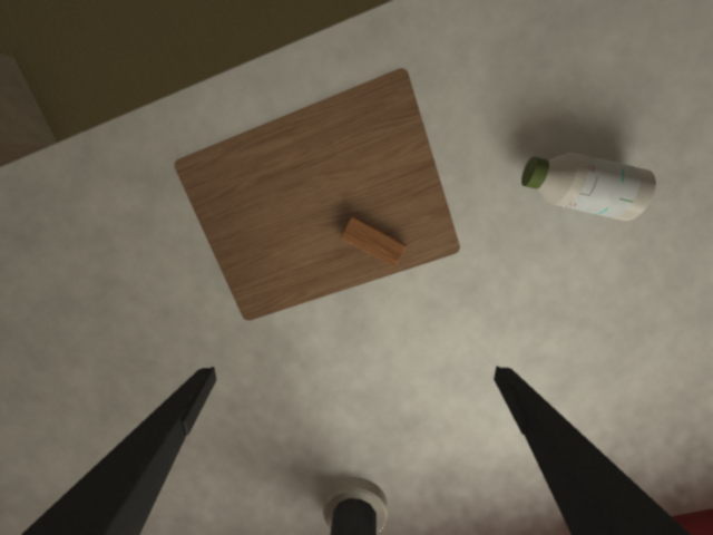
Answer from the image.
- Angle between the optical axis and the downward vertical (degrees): 15
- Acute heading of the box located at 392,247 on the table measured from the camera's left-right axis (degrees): 28
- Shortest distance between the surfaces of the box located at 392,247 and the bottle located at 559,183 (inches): 5.3
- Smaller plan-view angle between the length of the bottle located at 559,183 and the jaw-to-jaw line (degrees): 12
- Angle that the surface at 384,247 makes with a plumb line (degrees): 90
